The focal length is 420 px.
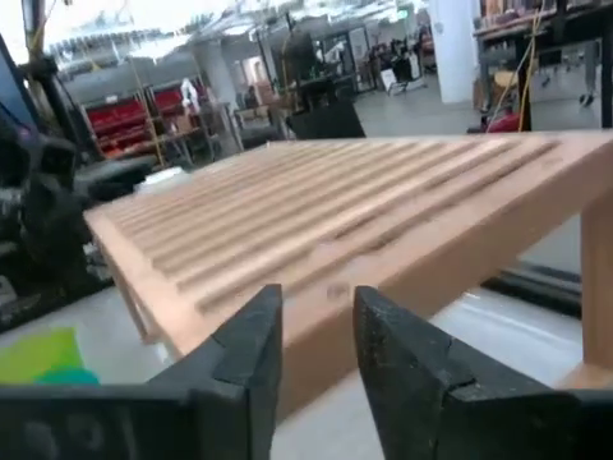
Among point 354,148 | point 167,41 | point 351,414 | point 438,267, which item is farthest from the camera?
point 167,41

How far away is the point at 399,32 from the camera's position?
5.40 metres

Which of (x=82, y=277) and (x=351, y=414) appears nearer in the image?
(x=351, y=414)

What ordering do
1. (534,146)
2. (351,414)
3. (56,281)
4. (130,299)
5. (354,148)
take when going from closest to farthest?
(534,146)
(351,414)
(354,148)
(130,299)
(56,281)

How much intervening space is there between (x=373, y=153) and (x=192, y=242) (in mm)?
185

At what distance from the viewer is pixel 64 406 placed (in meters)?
0.03

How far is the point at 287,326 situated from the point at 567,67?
5.29m

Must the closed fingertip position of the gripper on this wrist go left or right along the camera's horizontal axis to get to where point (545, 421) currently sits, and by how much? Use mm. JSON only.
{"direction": "right", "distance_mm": 18}

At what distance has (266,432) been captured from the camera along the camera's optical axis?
76 millimetres

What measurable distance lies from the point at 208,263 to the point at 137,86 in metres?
5.35

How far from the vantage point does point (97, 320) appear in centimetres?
61.1

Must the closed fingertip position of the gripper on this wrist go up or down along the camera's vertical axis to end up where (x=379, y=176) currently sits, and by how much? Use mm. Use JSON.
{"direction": "up", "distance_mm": 57}

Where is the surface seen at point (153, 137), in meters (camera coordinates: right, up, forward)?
(-1.877, 1.135, 4.988)

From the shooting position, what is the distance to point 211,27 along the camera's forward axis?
5.03 meters

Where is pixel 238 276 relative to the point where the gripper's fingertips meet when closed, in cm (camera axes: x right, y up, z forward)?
(-3.7, -0.3, 8.8)

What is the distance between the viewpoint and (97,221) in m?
0.42

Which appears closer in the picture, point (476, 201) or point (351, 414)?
point (476, 201)

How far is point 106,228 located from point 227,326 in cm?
34.5

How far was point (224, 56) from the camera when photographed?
16.739ft

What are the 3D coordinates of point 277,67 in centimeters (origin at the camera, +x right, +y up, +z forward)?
(-37.4, 207.2, 528.0)

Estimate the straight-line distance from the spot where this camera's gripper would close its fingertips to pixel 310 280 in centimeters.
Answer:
7.3

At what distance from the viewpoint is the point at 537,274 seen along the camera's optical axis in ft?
1.34

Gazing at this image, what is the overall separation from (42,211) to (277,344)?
53.0 centimetres

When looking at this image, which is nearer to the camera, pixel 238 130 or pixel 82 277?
pixel 82 277

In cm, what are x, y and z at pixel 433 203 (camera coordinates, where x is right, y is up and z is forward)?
(6.7, 1.4, 22.5)

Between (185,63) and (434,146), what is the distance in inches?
208.44

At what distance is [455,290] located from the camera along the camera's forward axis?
0.625 ft
